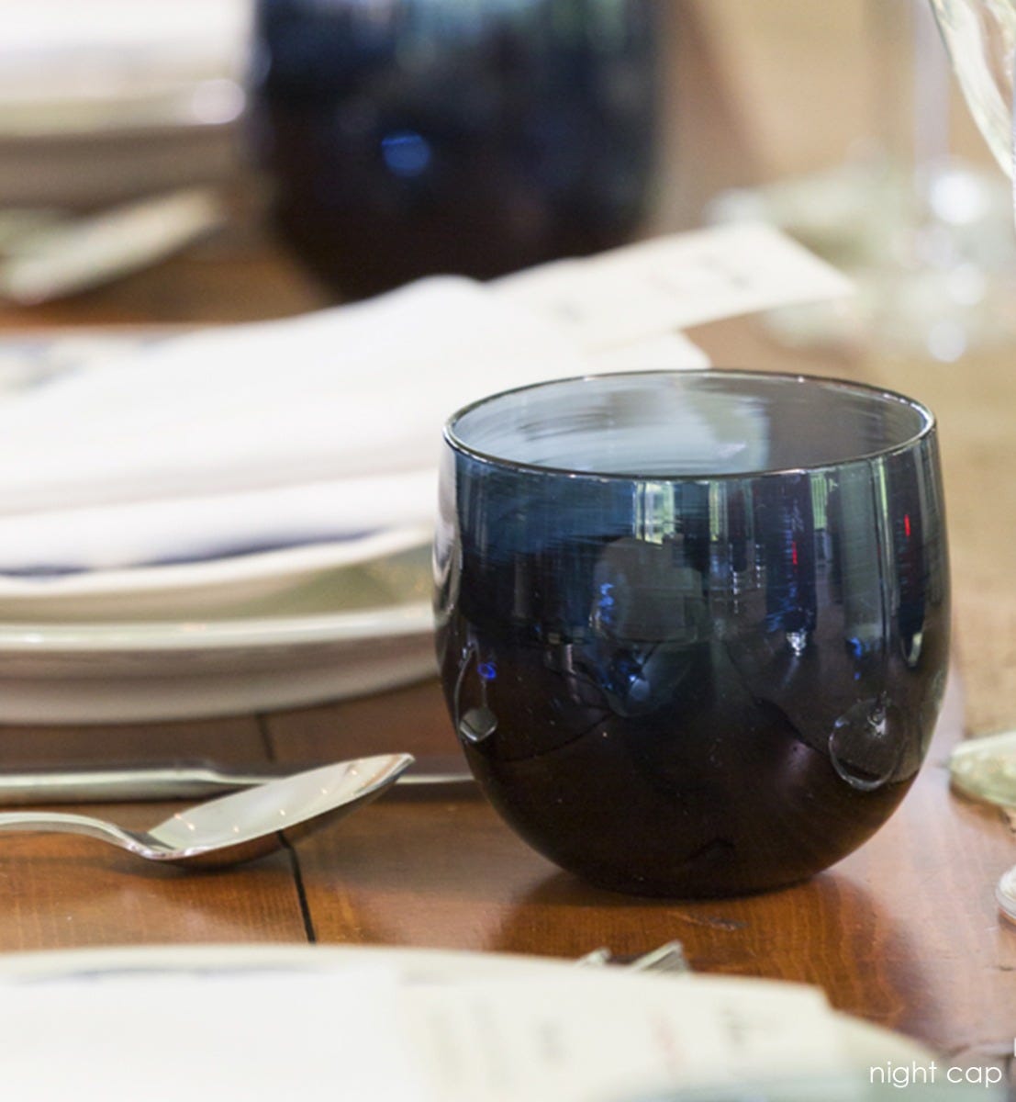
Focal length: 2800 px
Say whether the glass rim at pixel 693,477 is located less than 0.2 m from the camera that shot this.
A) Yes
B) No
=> B)
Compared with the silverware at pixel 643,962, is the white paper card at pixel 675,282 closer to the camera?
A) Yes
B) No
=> B)
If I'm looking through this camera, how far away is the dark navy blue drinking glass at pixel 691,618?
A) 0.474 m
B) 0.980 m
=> A)
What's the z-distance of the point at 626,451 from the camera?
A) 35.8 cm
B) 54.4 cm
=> B)
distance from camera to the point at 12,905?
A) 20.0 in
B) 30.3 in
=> A)
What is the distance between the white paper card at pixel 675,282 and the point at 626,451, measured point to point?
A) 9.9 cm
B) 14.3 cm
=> B)
